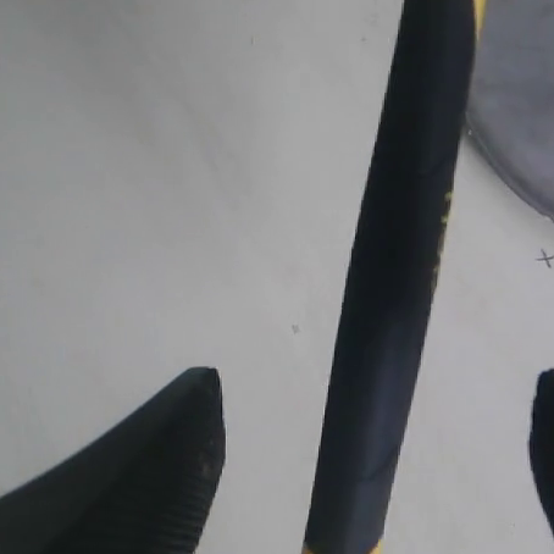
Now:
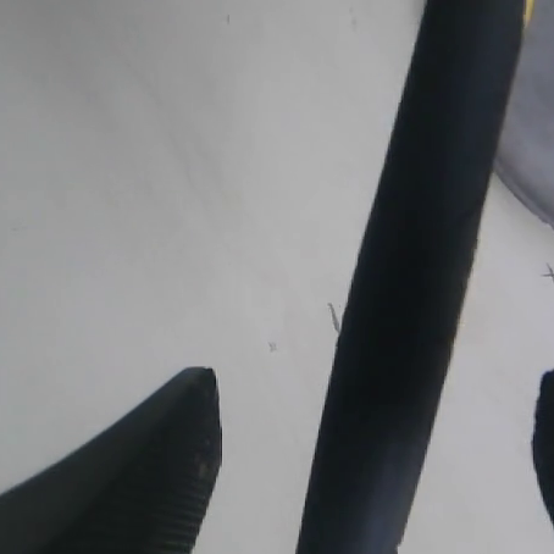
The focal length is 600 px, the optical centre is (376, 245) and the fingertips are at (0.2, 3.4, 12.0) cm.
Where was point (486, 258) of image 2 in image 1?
[480, 242]
